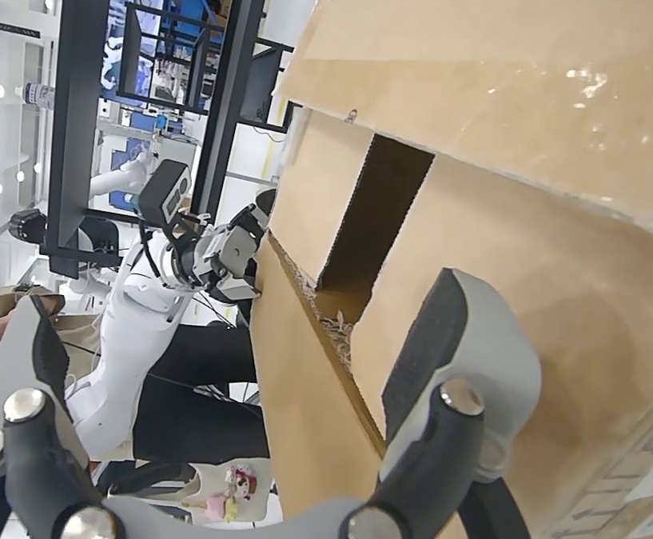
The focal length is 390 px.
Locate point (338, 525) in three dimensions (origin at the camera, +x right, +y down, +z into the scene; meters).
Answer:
(0.002, 0.041, 0.063)

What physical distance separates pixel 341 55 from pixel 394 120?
9.8 cm

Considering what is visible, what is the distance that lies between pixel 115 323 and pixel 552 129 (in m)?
0.566

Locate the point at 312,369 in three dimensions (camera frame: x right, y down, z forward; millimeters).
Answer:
(-9, 63, 238)

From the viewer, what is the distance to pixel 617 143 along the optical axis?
87 millimetres

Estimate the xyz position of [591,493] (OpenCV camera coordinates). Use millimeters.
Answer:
(68, 58, 110)

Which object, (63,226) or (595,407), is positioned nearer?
(595,407)

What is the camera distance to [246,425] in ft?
2.769

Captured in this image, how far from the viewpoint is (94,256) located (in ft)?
2.565

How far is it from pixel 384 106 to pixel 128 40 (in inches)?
61.59

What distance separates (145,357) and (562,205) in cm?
57.3

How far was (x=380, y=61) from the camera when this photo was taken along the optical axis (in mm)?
186

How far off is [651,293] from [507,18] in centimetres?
8.9

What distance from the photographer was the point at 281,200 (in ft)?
1.171

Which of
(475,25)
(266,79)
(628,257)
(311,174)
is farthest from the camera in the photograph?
(266,79)

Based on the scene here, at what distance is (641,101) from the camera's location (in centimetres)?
8.5

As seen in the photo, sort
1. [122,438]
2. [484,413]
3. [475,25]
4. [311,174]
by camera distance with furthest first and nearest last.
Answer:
1. [122,438]
2. [311,174]
3. [475,25]
4. [484,413]

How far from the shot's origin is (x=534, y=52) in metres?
0.113

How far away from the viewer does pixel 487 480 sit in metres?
0.085

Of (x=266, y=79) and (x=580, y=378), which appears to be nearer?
(x=580, y=378)

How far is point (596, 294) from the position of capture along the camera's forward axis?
0.111 m

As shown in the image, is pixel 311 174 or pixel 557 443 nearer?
pixel 557 443

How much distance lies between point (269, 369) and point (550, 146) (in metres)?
0.253
